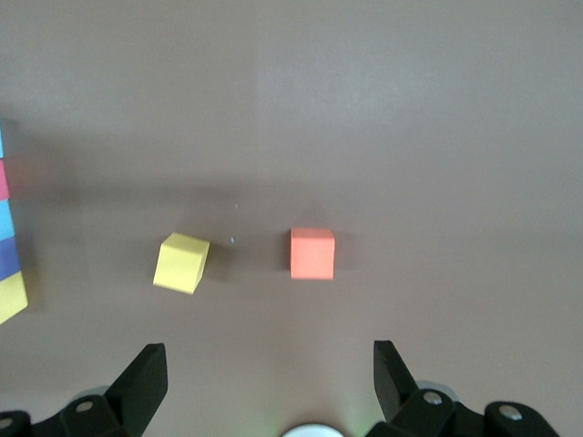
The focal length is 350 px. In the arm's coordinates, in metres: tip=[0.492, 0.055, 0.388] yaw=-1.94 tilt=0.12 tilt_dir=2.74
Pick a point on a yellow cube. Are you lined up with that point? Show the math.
Yellow cube: at (183, 252)
Where the gripper would land: (284, 199)
Offset right in the picture ~ -0.144 m
Offset up in the picture ~ -0.064 m
Picture right, in the arm's axes = (cos(yaw), sin(yaw)) = (cos(-1.94), sin(-1.94)) = (-0.361, -0.933)
Picture up, in the arm's axes = (-sin(yaw), cos(yaw)) = (0.933, -0.361)
Move = offset right * picture right + offset up * picture up = -0.144 * (-0.361, -0.933) + (-0.064) * (0.933, -0.361) = (-0.008, 0.157) m
Target = tip + move = (0.492, 0.055) + (-0.008, 0.157) = (0.484, 0.212) m
Length of the move = sqrt((-0.008)**2 + 0.157**2) = 0.157 m
Lined up (within 0.02 m)? 0.157 >= 0.02, so no
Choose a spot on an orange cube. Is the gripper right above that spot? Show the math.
Orange cube: at (312, 243)
Where the gripper would land: (284, 199)
Offset right in the picture ~ 0.040 m
Offset up in the picture ~ -0.053 m
Picture right, in the arm's axes = (cos(yaw), sin(yaw)) = (cos(-1.94), sin(-1.94)) = (-0.361, -0.933)
Picture up, in the arm's axes = (-sin(yaw), cos(yaw)) = (0.933, -0.361)
Move = offset right * picture right + offset up * picture up = 0.040 * (-0.361, -0.933) + (-0.053) * (0.933, -0.361) = (-0.064, -0.018) m
Target = tip + move = (0.492, 0.055) + (-0.064, -0.018) = (0.428, 0.037) m
Length of the move = sqrt((-0.064)**2 + (-0.018)**2) = 0.066 m
Lined up (within 0.02 m)? 0.066 >= 0.02, so no
